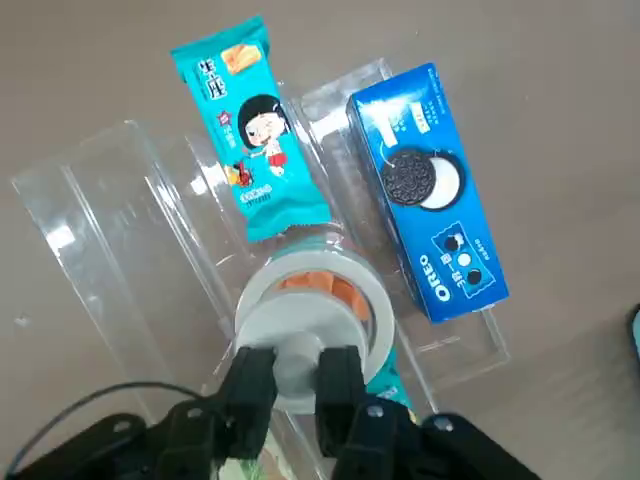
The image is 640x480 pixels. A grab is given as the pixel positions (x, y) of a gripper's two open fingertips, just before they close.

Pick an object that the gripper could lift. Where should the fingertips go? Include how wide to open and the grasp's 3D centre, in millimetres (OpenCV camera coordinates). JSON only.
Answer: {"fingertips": [[375, 235], [483, 203]], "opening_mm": 87, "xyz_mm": [83, -19, 301]}

